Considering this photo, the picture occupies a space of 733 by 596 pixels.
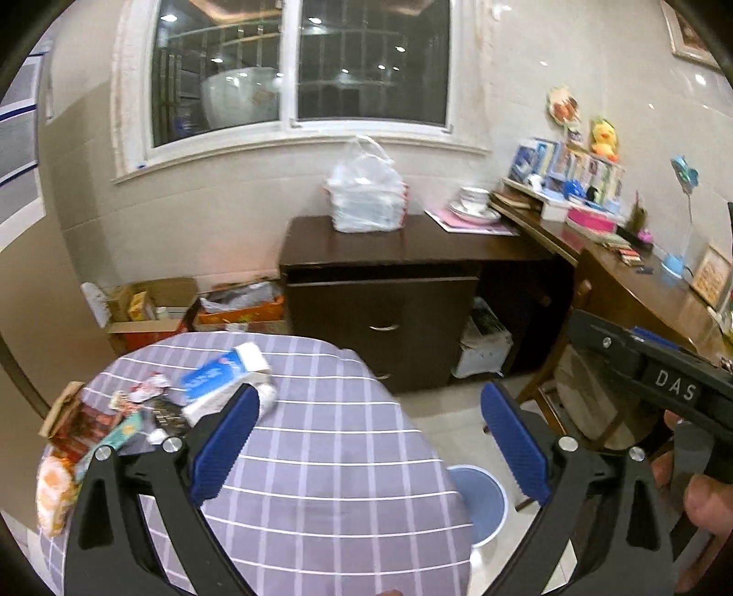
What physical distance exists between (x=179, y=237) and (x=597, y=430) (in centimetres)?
164.5

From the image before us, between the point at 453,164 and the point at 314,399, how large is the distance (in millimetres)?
1051

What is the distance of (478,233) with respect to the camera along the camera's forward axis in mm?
951

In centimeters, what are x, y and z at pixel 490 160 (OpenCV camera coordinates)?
(51.5, -61.4, 99.8)

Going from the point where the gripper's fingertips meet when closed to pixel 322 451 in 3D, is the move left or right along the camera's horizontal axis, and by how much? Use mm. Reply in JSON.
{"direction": "left", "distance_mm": 47}

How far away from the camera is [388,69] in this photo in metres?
0.826

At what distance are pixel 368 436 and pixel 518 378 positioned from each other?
1188 mm

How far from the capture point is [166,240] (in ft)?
3.256

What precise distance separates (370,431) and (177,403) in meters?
0.246

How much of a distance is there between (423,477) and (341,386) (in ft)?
0.478

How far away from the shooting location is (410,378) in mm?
1048

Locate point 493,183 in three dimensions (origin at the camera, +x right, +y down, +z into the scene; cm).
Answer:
(54.3, -53.5, 106.0)

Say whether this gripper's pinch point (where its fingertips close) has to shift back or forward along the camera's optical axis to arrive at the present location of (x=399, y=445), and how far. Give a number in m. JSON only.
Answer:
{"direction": "forward", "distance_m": 0.137}

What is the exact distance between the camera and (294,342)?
387mm

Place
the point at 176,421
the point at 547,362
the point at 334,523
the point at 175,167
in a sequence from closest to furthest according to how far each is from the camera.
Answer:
1. the point at 334,523
2. the point at 176,421
3. the point at 547,362
4. the point at 175,167

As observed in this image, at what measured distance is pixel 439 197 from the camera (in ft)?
3.550

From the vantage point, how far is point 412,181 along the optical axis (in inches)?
40.64

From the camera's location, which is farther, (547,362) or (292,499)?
(547,362)

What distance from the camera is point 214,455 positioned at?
67 mm

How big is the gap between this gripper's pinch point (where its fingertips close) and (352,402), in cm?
19.7

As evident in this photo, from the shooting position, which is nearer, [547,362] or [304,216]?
[547,362]

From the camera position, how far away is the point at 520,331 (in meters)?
1.038

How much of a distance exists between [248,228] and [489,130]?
1.056 m

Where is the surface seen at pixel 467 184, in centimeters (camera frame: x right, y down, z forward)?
(41.3, -50.9, 105.9)

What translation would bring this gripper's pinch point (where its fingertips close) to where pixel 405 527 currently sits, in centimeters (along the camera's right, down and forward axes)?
(3.3, 16.4, 6.3)

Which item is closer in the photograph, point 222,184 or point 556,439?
point 556,439

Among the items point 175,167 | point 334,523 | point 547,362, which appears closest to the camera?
point 334,523
